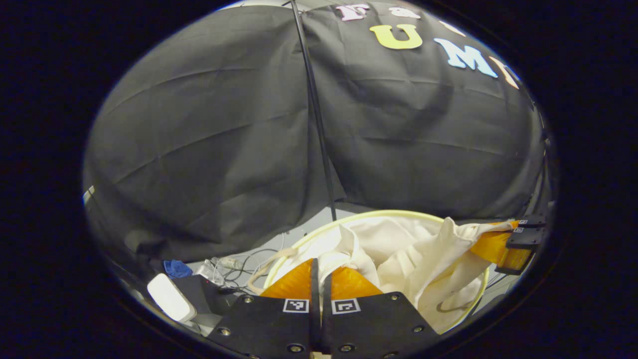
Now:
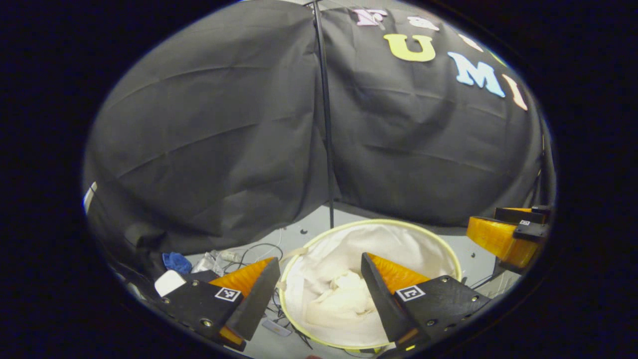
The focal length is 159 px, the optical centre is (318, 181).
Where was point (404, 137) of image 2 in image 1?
[405, 125]
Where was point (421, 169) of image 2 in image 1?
[428, 159]
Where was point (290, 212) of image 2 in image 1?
[292, 215]
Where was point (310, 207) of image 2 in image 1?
[313, 209]
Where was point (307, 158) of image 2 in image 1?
[306, 158]
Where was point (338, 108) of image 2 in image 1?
[333, 103]
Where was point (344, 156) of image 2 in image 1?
[344, 152]
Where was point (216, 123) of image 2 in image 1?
[208, 125]
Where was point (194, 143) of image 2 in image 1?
[187, 146]
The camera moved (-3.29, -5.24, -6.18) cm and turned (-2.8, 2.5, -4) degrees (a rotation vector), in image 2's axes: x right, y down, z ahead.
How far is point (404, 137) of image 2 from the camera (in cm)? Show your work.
In image 1: (405, 125)
Lens distortion: too large to triangulate
Estimated depth ≈ 74.5 cm
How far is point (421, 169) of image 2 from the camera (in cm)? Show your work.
In image 1: (428, 159)
Lens distortion: too large to triangulate
Estimated depth ≈ 77.8 cm
